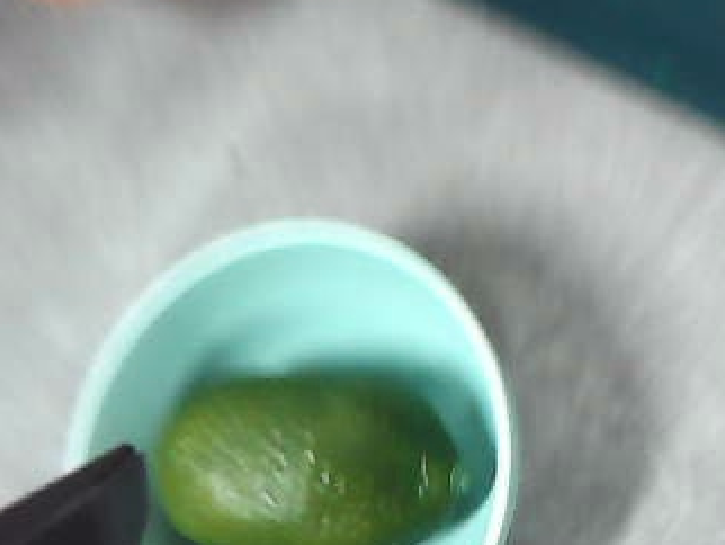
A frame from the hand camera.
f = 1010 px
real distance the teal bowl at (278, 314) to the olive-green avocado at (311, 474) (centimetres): 5.7
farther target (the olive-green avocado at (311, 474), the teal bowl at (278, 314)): teal bowl
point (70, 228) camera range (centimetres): 37.1
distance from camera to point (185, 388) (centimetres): 29.6
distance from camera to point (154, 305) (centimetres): 28.1
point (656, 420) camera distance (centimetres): 27.0
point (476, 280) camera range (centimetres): 30.2
